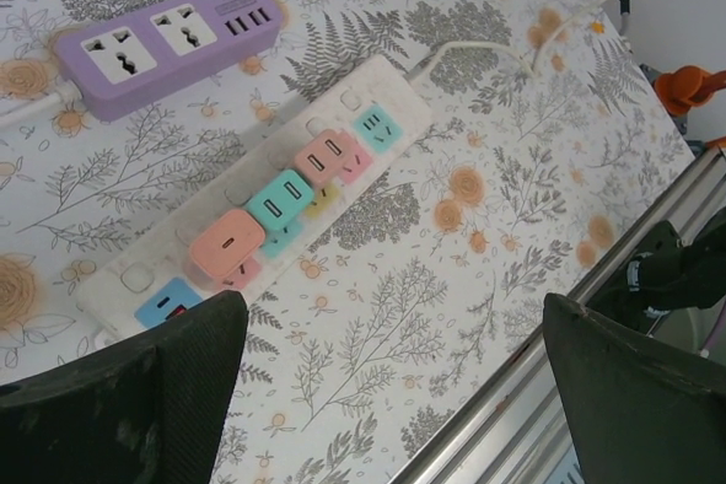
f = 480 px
The gripper's remaining advance to be level with the white power strip at [124, 288] is 7.8 cm.
Measured sideways from the fingers, the position of the purple power strip at [127, 62] is 18.0 cm left.
Along where the gripper points, the separation between its tips and the purple power strip at [127, 62] is 21.4 cm.
